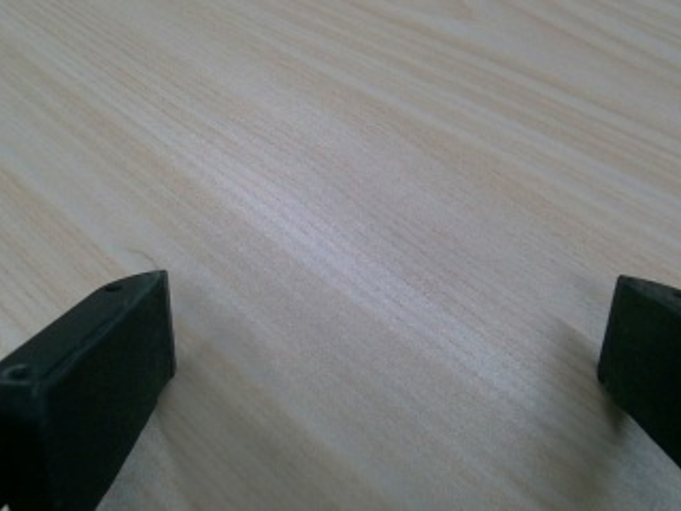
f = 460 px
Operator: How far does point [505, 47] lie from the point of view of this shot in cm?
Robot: 14.4 centimetres
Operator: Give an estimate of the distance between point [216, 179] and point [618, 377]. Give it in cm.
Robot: 10.0 centimetres
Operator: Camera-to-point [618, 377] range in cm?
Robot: 8.2 centimetres
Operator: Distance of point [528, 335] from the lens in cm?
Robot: 10.2 centimetres
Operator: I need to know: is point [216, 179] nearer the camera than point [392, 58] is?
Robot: Yes
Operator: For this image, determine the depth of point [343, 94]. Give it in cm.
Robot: 13.5 centimetres
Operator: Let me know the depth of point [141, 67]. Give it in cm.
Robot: 14.0 centimetres
